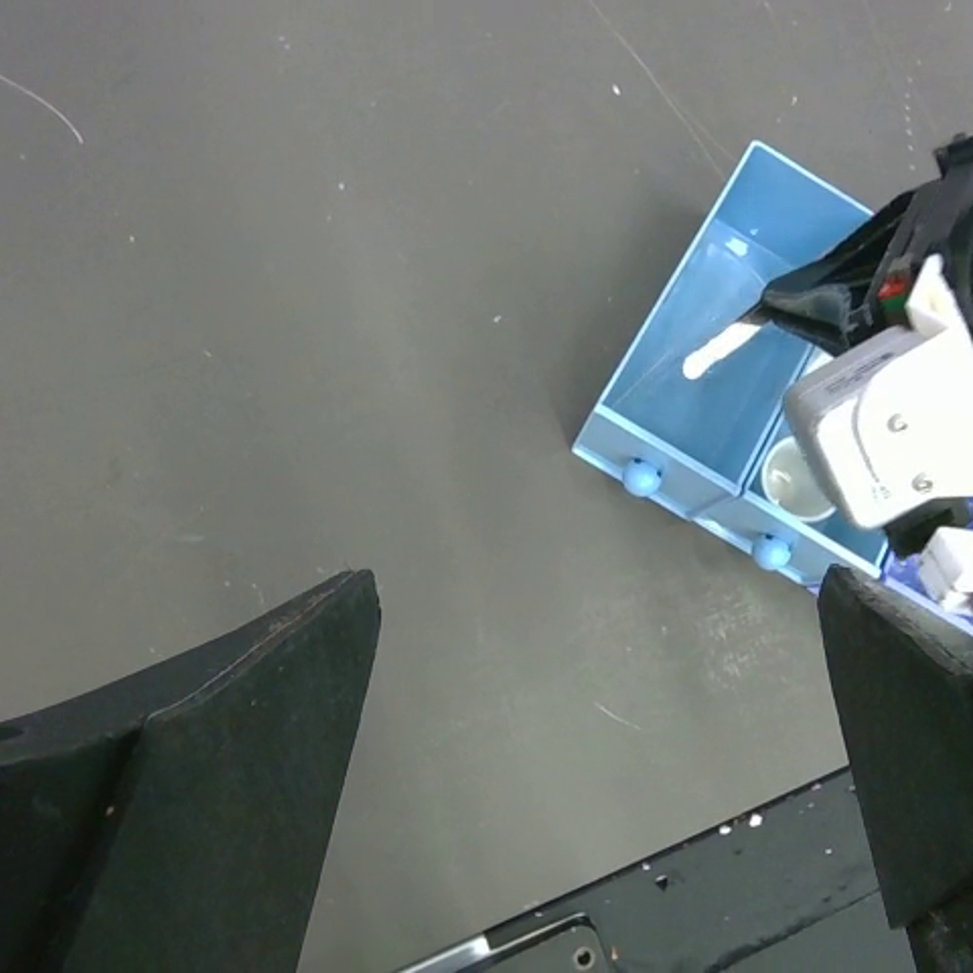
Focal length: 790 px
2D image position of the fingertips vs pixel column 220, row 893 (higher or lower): Higher
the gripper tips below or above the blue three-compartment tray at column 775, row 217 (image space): Below
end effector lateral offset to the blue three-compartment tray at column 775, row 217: Right: 9.6 cm
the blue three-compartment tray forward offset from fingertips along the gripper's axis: 30.6 cm
